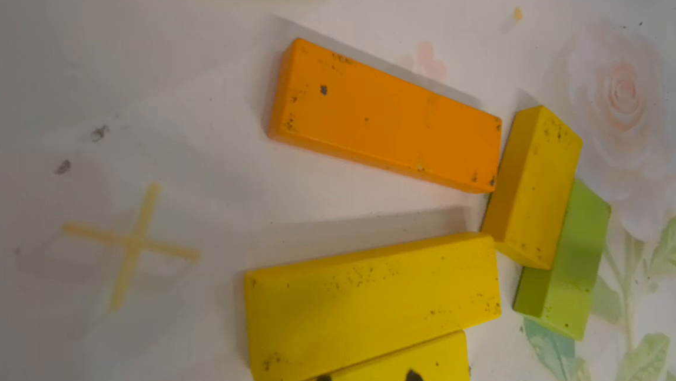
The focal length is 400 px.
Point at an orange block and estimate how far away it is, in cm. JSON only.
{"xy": [354, 114], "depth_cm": 12.7}
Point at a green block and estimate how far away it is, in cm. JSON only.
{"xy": [554, 293], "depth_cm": 17.1}
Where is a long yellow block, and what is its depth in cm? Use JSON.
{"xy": [343, 310], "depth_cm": 12.1}
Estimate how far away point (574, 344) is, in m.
0.193
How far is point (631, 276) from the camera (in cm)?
21.7
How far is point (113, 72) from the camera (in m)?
0.108
